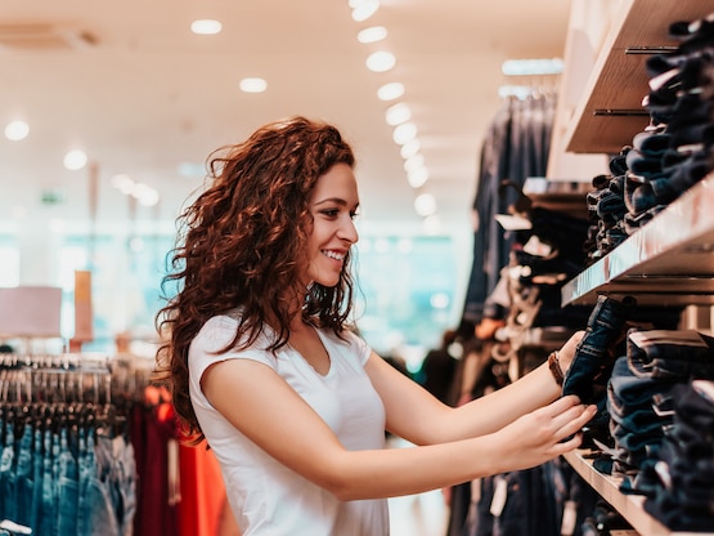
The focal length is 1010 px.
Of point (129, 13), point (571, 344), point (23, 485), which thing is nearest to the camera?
point (571, 344)

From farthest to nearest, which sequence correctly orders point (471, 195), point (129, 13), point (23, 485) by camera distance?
point (471, 195)
point (129, 13)
point (23, 485)

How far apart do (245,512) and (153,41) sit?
4779mm

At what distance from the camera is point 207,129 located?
931 centimetres

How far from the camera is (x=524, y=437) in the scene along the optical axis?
165 cm

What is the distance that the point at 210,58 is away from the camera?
22.2 ft

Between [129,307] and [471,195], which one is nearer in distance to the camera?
[471,195]

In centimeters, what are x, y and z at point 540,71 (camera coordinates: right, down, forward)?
(119, -126, 656)

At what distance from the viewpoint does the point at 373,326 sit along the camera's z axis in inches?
722

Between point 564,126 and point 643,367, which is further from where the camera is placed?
point 564,126

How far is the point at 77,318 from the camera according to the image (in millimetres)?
4228

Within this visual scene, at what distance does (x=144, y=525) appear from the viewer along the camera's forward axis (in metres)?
3.52

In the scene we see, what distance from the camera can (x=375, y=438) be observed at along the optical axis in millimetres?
2157

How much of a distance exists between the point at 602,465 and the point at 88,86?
6.66m

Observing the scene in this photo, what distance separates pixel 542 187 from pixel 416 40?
148 inches

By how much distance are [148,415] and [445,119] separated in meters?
5.48

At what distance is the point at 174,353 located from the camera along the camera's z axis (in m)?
2.17

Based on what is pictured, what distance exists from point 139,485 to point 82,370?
1.66ft

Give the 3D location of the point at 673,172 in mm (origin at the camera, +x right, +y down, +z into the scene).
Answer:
(365, -111, 1177)

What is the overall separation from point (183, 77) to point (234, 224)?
5463 mm

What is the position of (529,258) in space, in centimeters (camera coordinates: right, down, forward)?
(49, -3, 292)

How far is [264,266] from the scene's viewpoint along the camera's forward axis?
83.1 inches

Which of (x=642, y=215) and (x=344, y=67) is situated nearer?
(x=642, y=215)
